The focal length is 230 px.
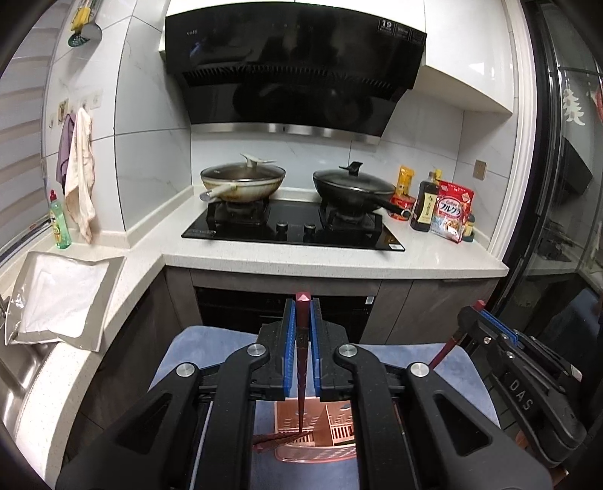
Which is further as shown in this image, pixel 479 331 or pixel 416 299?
pixel 416 299

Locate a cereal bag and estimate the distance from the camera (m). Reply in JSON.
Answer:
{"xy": [452, 211], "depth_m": 0.875}

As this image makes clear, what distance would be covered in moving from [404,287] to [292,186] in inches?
28.21

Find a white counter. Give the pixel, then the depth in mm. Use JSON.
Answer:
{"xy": [339, 260], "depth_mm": 666}

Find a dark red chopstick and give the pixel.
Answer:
[302,362]

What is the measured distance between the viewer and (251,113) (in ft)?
2.854

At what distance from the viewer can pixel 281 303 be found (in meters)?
0.721

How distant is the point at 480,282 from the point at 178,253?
3.632 feet

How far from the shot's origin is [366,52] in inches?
21.29

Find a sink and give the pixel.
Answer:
(23,362)

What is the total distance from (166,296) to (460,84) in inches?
51.68

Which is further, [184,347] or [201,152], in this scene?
[201,152]

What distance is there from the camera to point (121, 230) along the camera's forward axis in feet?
1.860

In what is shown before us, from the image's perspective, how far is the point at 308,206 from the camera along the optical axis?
3.438ft

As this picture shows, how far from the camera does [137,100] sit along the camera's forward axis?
0.487 m

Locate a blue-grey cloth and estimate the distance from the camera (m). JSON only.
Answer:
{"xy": [200, 347], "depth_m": 0.411}

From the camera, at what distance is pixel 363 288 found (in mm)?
700

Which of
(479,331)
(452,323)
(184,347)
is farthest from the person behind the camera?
(452,323)

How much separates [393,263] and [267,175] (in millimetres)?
512

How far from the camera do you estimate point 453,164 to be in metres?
1.083

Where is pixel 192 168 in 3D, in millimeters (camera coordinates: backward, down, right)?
(-1050, -392, -564)

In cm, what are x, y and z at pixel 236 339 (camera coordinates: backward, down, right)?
(-44.8, 20.0, -14.0)

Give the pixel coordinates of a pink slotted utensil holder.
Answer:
(332, 449)
